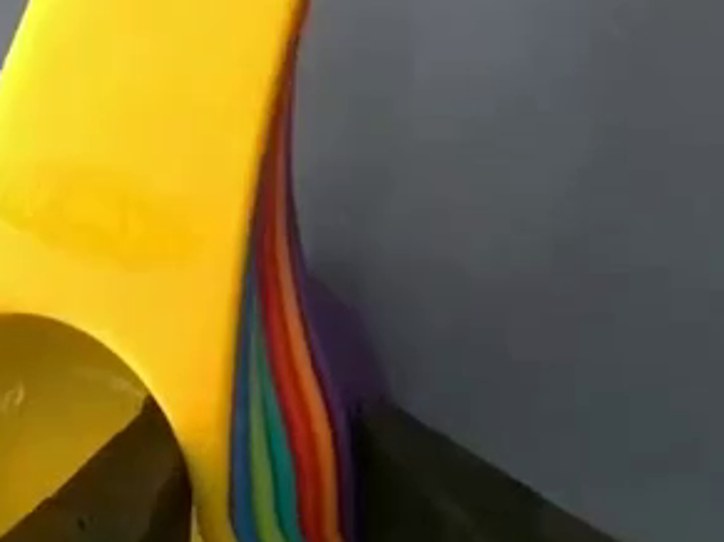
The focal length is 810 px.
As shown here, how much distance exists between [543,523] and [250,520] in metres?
0.031

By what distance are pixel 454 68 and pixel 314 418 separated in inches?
2.96

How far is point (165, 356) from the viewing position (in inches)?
3.27

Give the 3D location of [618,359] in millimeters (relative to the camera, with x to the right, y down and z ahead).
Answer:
(38, 14, 133)

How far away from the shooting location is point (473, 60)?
14.4 cm

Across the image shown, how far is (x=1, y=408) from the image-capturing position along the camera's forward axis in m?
0.097

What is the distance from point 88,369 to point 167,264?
0.023 m

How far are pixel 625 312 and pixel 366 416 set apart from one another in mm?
53

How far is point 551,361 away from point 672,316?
0.060 ft

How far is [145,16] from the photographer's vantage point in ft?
0.288

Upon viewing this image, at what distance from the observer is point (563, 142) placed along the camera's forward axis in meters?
0.138

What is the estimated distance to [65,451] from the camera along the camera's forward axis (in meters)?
0.100

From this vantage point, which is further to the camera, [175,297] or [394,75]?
[394,75]

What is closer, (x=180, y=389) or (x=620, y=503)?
(x=180, y=389)

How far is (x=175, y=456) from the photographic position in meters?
0.083

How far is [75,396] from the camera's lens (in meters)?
0.099

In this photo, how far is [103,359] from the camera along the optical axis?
97 mm

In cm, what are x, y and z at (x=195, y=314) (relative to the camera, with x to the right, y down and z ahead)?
(-1.8, 0.5, 8.4)

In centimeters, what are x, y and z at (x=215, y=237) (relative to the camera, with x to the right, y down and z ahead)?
(-1.6, -0.4, 8.5)

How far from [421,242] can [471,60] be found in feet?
0.104
